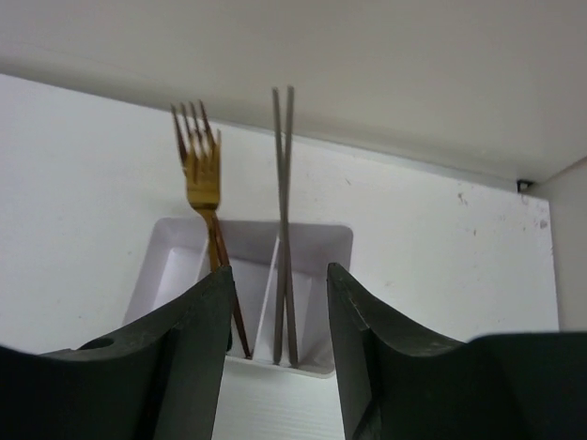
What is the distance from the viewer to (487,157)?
1.382ft

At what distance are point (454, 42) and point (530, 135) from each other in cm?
15.3

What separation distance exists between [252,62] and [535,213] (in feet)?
1.17

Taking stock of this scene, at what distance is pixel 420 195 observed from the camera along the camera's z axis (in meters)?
0.41

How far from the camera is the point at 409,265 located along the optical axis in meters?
0.38

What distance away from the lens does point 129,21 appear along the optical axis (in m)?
0.32

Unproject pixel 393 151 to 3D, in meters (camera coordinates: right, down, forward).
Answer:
(0.119, -0.081, 0.442)

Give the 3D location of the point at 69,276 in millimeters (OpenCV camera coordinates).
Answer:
(-203, 51, 333)

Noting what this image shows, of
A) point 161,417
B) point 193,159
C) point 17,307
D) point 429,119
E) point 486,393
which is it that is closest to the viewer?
point 486,393

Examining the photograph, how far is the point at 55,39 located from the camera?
1.158ft

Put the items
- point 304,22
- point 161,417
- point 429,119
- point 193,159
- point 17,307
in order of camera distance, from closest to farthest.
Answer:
point 161,417 → point 193,159 → point 304,22 → point 17,307 → point 429,119

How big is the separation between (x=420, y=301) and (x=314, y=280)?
111mm

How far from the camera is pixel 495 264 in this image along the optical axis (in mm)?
395

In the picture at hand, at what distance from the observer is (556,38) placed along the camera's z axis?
27.1 centimetres

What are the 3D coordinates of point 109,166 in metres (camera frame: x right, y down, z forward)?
(-0.188, -0.055, 0.377)

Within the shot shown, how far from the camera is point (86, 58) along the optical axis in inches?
14.63

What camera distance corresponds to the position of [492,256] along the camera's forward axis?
0.40 metres

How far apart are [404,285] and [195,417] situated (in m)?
0.31

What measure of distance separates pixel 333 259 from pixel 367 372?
190mm

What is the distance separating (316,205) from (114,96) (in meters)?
0.26

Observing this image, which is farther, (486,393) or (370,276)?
(370,276)

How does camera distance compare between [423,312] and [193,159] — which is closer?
[193,159]

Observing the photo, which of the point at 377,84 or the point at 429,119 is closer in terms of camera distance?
the point at 377,84
